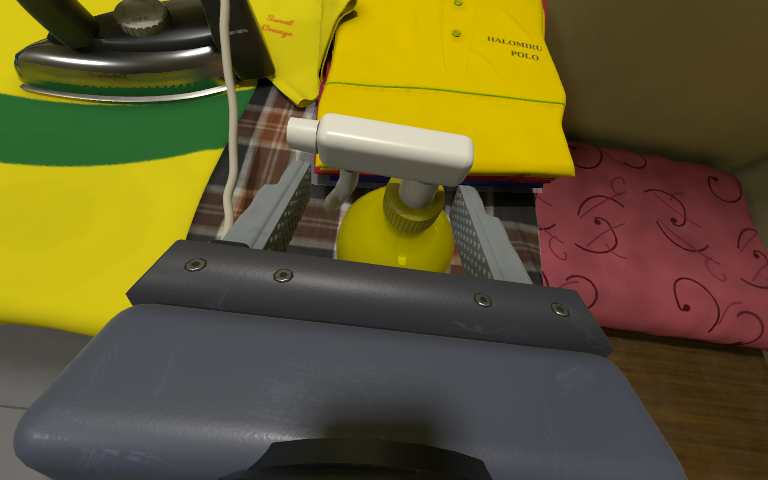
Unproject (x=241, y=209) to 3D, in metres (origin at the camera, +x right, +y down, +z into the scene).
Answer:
(-0.136, -0.029, 0.278)

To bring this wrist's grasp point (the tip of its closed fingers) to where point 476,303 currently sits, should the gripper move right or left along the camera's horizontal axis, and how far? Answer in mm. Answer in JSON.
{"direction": "right", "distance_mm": 23}

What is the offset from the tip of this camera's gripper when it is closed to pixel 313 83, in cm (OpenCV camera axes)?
(-8.2, -15.6, 18.0)

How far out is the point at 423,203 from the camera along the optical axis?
13.8 cm

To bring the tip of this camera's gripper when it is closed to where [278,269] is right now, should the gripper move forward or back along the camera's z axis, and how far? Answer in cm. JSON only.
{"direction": "back", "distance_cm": 8.9}

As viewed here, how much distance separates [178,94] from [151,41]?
0.047m

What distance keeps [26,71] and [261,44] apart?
0.717 ft

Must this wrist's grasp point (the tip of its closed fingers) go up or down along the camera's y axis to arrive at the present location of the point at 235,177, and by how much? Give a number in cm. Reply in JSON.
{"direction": "up", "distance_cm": 2.5}

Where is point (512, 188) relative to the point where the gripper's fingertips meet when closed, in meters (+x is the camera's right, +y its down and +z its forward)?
(0.143, -0.029, 0.161)

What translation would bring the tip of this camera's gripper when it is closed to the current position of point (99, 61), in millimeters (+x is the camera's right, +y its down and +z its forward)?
(-267, -140, 112)

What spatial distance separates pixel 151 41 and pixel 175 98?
0.050 m

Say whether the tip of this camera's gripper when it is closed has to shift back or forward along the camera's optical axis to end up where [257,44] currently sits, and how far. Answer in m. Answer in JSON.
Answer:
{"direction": "forward", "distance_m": 0.136}

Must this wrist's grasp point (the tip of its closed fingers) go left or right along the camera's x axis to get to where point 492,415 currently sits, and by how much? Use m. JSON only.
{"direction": "right", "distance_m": 0.019}

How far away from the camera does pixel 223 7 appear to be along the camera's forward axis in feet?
0.756

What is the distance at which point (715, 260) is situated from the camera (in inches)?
25.09

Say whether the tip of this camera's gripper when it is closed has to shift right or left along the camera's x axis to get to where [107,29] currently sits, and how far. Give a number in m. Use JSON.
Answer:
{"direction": "left", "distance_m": 0.259}

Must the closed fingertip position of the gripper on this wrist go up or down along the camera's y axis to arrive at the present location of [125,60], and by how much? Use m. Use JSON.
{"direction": "up", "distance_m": 0.143}

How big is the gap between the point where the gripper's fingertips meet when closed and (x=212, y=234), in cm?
19.0

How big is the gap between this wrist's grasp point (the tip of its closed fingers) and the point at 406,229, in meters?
0.027

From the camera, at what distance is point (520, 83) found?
0.998 ft
